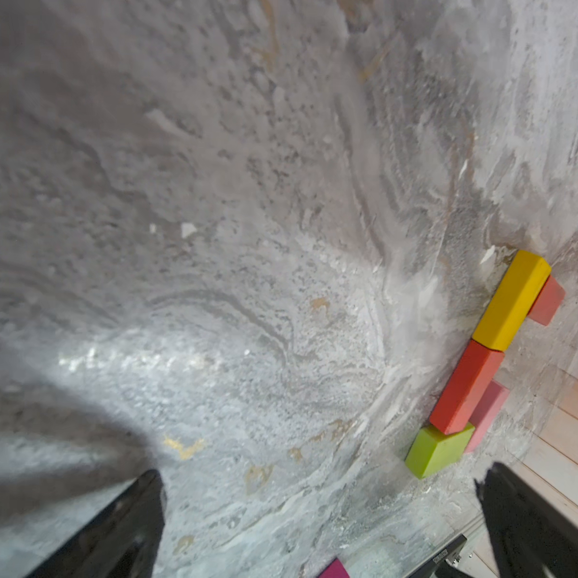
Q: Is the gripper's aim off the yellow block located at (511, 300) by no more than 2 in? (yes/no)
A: No
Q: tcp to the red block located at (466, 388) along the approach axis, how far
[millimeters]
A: Approx. 98 mm
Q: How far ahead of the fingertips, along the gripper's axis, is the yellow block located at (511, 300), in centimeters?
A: Approx. 11.1 cm
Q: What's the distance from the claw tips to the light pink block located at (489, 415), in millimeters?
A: Approx. 213 mm
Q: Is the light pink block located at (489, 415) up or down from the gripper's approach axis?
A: Down
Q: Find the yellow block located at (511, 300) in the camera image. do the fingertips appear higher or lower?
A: Lower
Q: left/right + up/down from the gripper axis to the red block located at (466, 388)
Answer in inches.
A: Right 3.6 in / down 2.2 in
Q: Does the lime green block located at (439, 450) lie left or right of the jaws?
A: Right
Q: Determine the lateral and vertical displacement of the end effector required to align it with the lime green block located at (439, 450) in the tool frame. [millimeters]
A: Right 78 mm / down 98 mm
